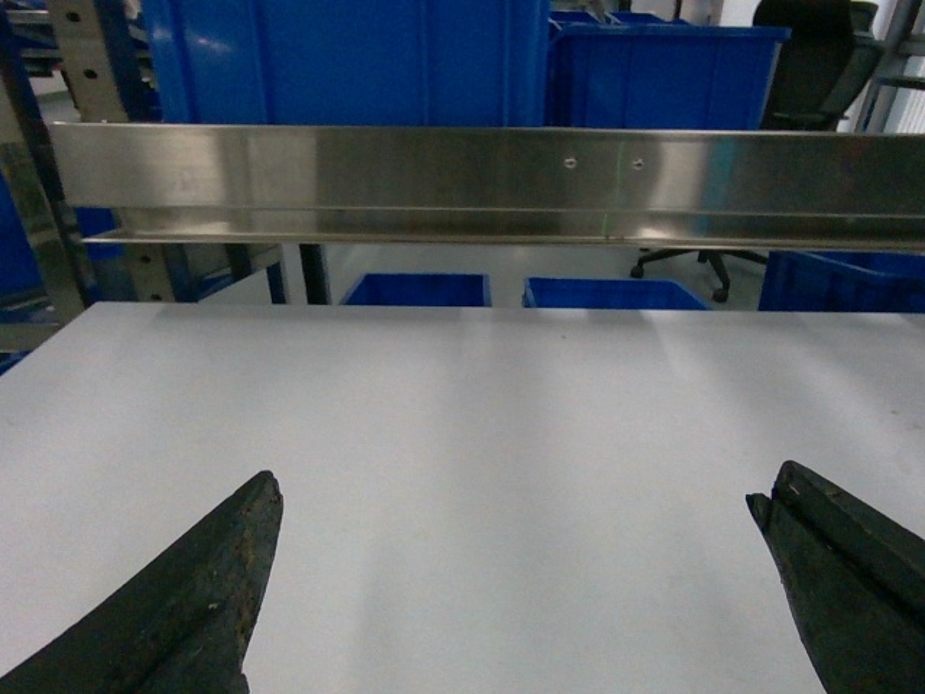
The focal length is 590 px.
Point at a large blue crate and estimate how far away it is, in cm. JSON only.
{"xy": [236, 61], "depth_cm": 46.3}
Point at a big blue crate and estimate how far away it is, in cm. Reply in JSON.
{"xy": [878, 282], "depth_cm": 84.6}
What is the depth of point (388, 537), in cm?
34.2
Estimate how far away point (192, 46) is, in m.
0.46
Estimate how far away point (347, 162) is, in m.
0.48
